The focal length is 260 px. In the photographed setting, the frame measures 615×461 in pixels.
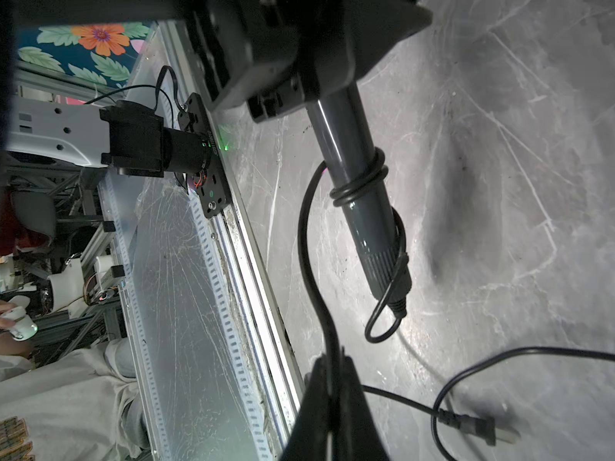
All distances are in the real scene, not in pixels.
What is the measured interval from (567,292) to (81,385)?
4.072 feet

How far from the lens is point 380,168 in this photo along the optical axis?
162 mm

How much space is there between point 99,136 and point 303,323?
328 millimetres

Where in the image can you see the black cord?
(360, 179)

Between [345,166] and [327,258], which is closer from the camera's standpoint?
[345,166]

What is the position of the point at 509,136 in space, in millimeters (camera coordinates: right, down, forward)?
(161, -70, 193)

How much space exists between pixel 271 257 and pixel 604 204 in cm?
33.4

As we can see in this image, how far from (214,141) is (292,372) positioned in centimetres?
35.7

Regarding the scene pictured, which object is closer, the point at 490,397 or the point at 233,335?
the point at 490,397

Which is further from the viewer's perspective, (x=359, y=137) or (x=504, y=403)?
(x=504, y=403)

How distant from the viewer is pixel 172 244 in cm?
55.0

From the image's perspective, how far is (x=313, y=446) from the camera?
0.062 m

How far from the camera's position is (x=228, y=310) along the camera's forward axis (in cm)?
44.3

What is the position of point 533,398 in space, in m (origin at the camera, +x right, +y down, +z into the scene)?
(0.180, 0.125, 0.197)

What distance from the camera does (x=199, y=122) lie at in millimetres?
445

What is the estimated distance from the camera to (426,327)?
0.806 feet

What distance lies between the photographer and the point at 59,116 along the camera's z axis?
300 mm

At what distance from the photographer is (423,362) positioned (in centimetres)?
25.0
